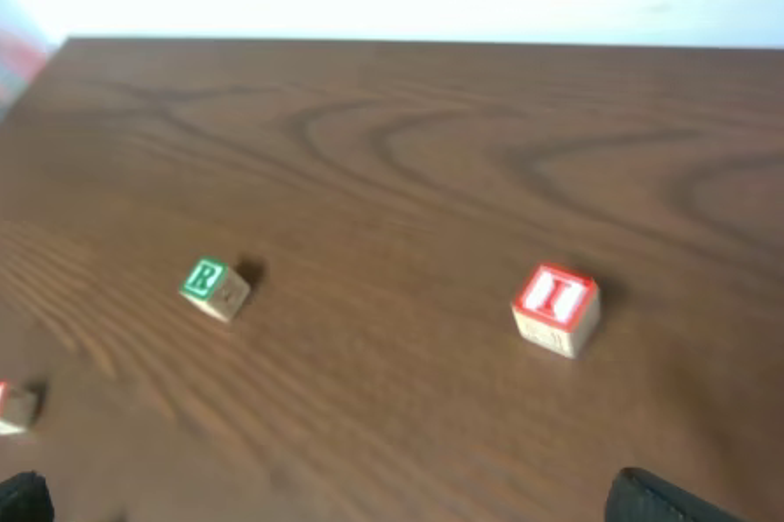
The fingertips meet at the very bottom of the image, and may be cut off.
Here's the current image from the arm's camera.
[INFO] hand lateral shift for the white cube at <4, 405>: left 24.1 centimeters
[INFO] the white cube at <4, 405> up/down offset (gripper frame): down 17.2 centimeters
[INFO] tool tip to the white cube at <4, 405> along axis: 28.4 centimeters
